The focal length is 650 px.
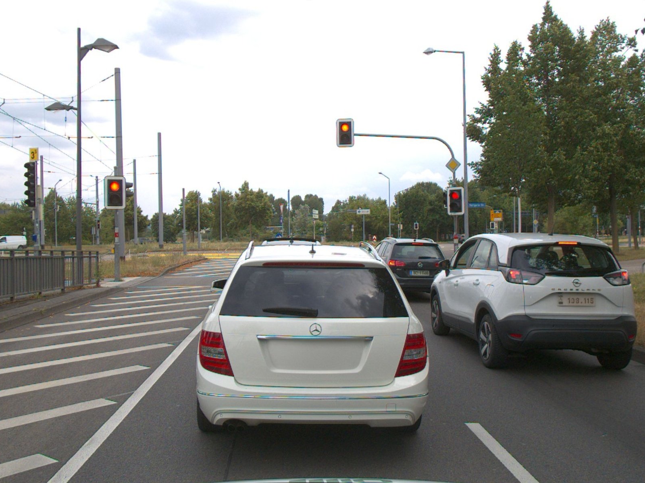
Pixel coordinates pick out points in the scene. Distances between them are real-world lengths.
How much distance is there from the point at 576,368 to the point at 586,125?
25773mm

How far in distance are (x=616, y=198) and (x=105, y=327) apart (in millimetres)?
36473

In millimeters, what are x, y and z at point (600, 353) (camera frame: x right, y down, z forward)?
(3338, 1287, 7919)

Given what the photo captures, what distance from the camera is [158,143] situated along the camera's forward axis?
49.8m

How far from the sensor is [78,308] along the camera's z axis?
44.1 ft

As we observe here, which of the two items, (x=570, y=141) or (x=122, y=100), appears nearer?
(x=122, y=100)

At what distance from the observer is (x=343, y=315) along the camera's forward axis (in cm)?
428

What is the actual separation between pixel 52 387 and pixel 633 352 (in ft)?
21.3

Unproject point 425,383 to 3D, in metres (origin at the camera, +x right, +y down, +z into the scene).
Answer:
(0.68, 0.90, 4.34)

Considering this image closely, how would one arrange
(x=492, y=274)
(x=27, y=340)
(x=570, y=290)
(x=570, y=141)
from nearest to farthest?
(x=570, y=290), (x=492, y=274), (x=27, y=340), (x=570, y=141)

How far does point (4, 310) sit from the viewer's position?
11.4 m

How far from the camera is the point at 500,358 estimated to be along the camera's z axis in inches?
302

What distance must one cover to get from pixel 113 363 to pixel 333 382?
443cm

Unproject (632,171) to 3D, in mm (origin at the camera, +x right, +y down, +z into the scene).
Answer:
(17200, -3710, 36576)

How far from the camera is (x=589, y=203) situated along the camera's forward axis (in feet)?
142

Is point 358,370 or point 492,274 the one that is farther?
point 492,274

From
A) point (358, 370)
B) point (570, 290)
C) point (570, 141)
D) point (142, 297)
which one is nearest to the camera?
point (358, 370)

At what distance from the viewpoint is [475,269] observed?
871 centimetres

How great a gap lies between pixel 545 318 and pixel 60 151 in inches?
688

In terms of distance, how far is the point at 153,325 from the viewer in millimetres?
10906

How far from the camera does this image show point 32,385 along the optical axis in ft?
21.7

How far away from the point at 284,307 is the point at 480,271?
4.72 m

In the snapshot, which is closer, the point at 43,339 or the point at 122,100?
the point at 43,339
